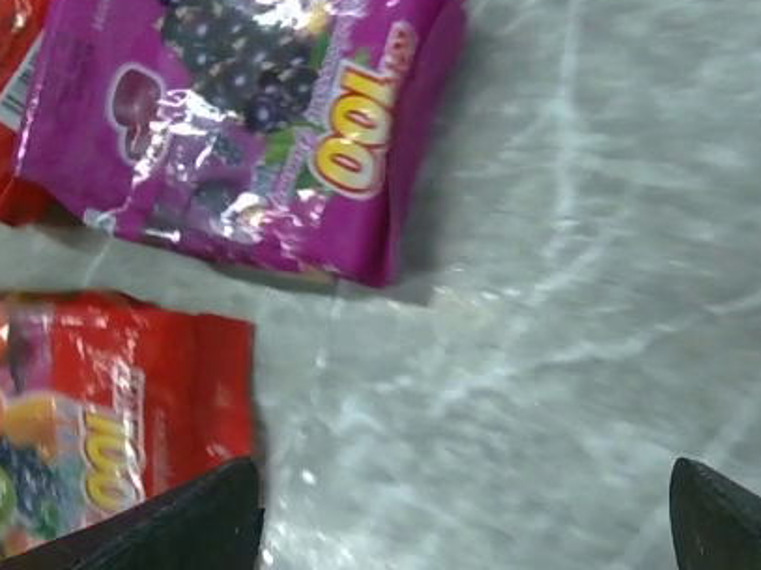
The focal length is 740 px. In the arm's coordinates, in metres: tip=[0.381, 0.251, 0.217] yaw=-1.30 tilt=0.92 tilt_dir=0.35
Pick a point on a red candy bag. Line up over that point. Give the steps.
Red candy bag: at (36, 417)
Spot straight below the gripper: (528, 441)
Error right in the picture ≈ -0.203 m
Error up in the picture ≈ 0.012 m
Picture right, in the arm's axes = (cos(yaw), sin(yaw)) = (cos(-1.30), sin(-1.30)) = (0.267, -0.964)
Picture up, in the arm's axes = (-sin(yaw), cos(yaw)) = (0.964, 0.267)
Move = error right × picture right + error up × picture up = -0.203 × (0.267, -0.964) + 0.012 × (0.964, 0.267) = (-0.043, 0.199) m
Target = tip + move = (0.381, 0.251) + (-0.043, 0.199) = (0.338, 0.450) m
Length of the move = √((-0.043)² + 0.199²) = 0.204 m
Lined up before the move (within 0.02 m)? 0.204 ≥ 0.02, so no
